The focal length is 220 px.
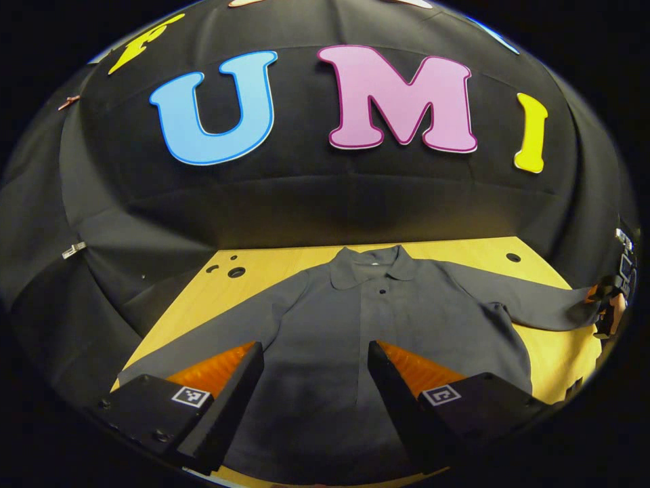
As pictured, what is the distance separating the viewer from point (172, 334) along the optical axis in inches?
14.13

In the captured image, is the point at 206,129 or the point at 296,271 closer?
the point at 206,129

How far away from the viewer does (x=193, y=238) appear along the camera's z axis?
61.9cm

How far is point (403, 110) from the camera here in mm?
346

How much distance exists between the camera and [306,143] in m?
0.416

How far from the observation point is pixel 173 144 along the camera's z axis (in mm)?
385

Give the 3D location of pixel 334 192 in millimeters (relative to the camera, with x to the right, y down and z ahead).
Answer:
(24, -139, 500)

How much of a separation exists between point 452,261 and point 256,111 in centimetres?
63.3

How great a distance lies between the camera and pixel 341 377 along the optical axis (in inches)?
10.48

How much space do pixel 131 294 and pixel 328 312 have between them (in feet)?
2.295

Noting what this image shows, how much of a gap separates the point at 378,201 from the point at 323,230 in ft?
0.569

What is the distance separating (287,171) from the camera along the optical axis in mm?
463

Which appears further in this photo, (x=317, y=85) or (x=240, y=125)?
(x=240, y=125)

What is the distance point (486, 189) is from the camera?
451mm

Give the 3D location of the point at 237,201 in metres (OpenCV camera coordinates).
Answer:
(-0.225, -0.126, 0.521)

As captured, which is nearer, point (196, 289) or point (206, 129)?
point (206, 129)

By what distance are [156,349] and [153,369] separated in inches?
3.13

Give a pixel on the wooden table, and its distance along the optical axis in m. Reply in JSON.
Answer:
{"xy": [206, 305], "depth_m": 0.455}
